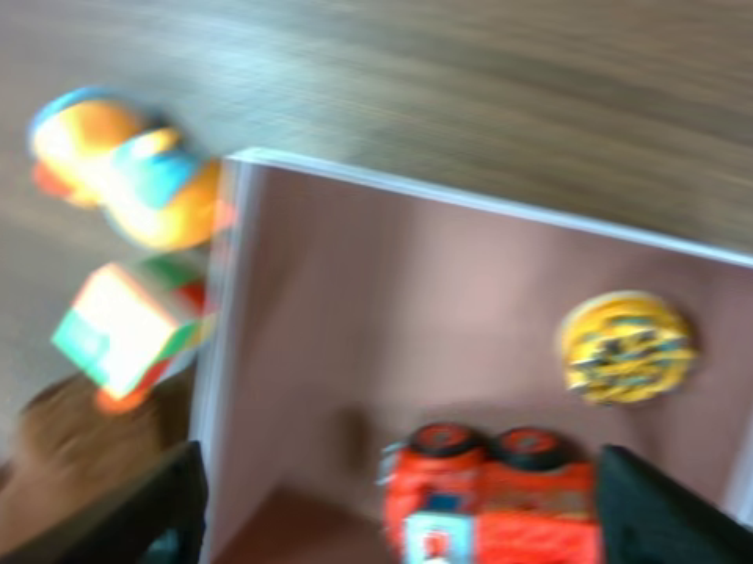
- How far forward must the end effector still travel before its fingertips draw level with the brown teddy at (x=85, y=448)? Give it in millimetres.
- 126 mm.
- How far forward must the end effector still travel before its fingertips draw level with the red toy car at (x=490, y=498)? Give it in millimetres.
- 84 mm.
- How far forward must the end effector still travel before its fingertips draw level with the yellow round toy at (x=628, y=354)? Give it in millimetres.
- 107 mm.
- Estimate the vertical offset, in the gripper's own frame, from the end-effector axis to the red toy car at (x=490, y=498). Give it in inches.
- 4.0 in down.
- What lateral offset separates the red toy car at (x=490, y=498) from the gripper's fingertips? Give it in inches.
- 1.4 in to the right.
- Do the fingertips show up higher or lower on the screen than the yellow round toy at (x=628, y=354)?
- Lower.
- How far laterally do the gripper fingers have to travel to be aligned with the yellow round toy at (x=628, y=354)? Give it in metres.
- 0.091 m to the right.
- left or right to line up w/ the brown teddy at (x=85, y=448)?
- Left.
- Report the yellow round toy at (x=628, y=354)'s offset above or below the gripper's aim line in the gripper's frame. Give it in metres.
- 0.044 m down.
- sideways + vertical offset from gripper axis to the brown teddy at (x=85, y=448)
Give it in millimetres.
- 165 mm to the left / 115 mm down.
